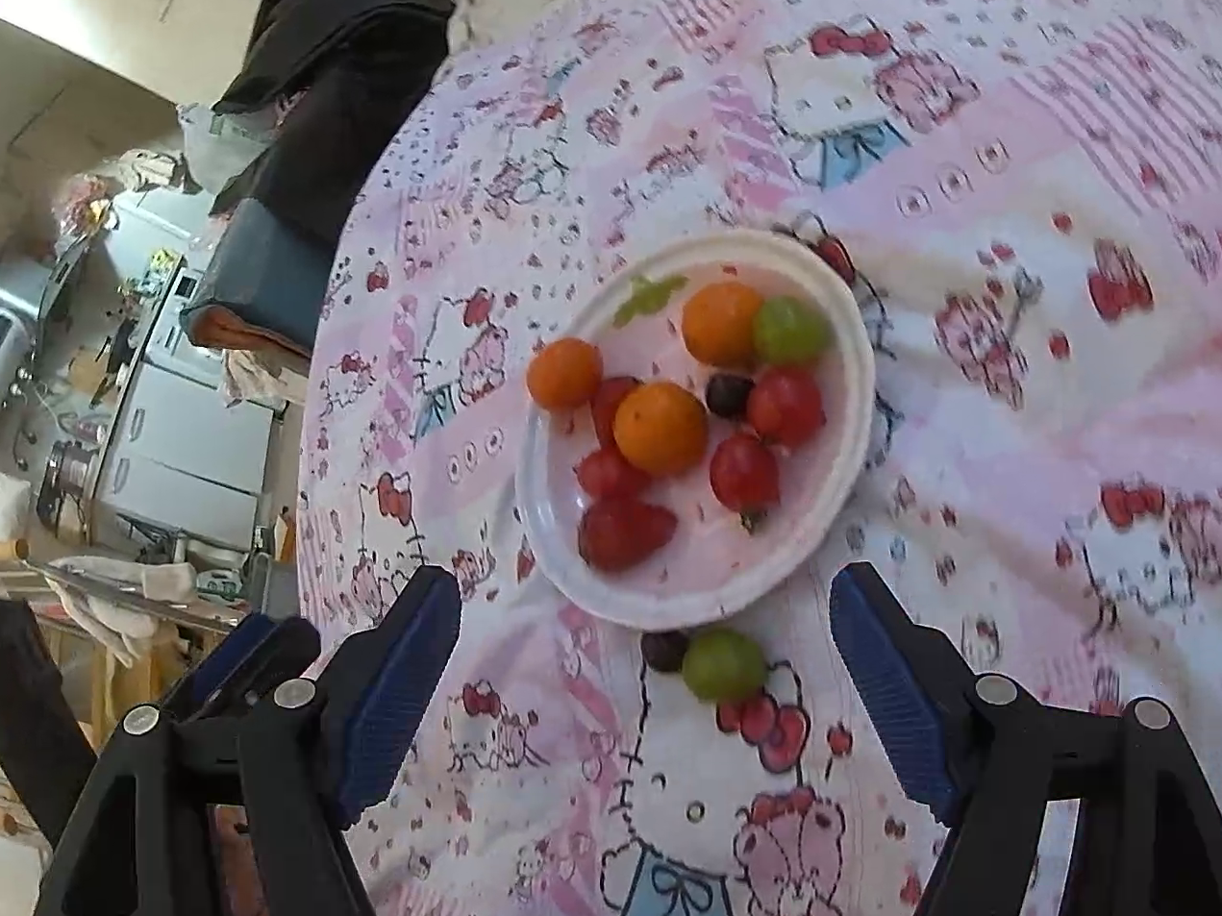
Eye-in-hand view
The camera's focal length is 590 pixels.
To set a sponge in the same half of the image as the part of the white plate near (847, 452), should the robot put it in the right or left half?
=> right
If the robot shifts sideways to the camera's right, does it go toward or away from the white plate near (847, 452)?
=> toward
